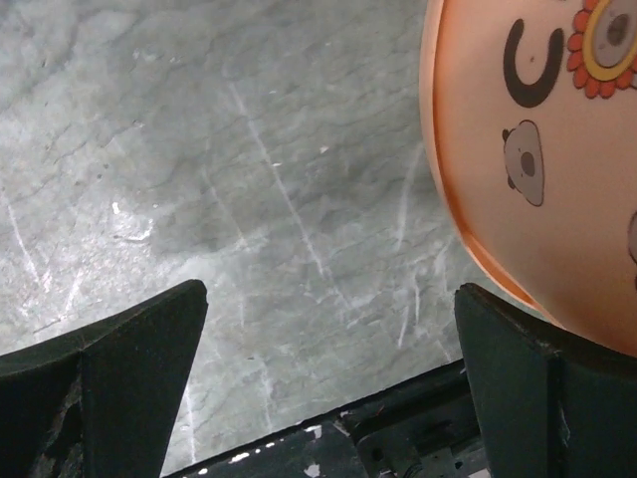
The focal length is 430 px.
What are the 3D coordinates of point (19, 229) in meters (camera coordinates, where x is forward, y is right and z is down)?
(0.156, -0.104, -0.003)

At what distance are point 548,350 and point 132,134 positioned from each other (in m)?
0.14

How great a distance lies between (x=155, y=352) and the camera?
0.12 m

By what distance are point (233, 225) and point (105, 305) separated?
6.0 centimetres

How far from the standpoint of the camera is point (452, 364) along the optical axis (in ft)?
0.73

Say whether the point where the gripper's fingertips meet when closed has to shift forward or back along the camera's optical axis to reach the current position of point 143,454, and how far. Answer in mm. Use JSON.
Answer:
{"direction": "back", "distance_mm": 40}

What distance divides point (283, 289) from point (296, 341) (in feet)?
0.10

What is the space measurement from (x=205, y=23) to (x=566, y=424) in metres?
0.14

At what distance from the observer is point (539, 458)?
0.08 metres

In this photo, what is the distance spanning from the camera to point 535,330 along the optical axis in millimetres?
94

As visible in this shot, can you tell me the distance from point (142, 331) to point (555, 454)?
94 millimetres

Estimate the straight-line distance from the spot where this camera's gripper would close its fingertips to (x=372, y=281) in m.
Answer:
0.04

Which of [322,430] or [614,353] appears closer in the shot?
[614,353]

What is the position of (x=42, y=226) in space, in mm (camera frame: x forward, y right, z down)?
(157, -97, -4)

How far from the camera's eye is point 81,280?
6.62 inches

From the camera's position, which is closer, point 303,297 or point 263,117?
point 263,117

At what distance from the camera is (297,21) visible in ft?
0.46

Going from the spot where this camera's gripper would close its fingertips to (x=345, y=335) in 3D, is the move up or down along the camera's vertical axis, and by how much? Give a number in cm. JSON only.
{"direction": "down", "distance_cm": 2.7}

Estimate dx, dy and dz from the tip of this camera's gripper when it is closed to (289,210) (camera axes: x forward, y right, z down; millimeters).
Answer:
(19, -15, -29)

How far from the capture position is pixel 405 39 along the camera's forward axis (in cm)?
14.7

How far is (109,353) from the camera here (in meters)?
0.09

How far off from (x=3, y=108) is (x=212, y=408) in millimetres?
147

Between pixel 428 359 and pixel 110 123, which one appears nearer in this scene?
pixel 110 123

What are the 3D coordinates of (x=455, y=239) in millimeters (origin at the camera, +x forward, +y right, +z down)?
(187, 60, 0)

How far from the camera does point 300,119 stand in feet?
0.50

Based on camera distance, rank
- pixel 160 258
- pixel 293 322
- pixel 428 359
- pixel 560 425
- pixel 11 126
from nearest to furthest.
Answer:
1. pixel 560 425
2. pixel 11 126
3. pixel 160 258
4. pixel 293 322
5. pixel 428 359

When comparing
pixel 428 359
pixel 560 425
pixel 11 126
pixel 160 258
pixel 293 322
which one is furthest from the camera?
pixel 428 359
